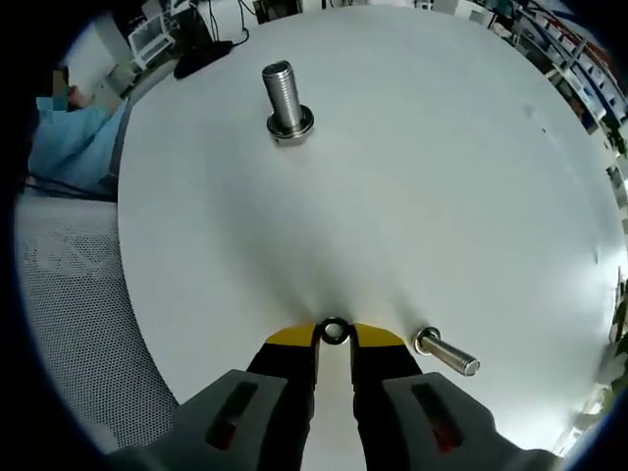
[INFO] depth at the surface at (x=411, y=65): 0.186 meters
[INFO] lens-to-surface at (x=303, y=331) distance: 0.099 meters
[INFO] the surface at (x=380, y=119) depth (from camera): 0.163 meters
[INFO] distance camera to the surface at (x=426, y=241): 0.138 meters
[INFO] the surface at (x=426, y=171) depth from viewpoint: 0.150 meters
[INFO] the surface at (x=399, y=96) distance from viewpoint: 0.170 meters
